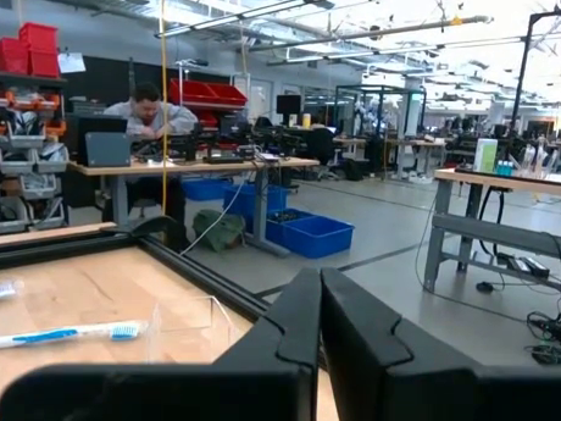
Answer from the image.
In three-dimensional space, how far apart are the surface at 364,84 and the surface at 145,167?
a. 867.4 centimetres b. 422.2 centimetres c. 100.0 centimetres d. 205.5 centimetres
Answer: b. 422.2 centimetres
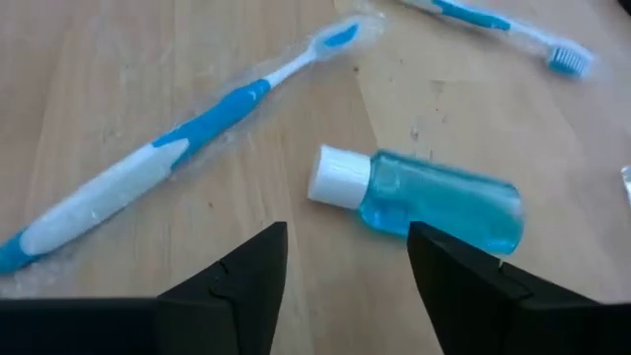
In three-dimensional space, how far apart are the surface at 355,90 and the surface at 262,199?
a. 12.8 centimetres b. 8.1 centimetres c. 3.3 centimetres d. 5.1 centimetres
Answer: b. 8.1 centimetres
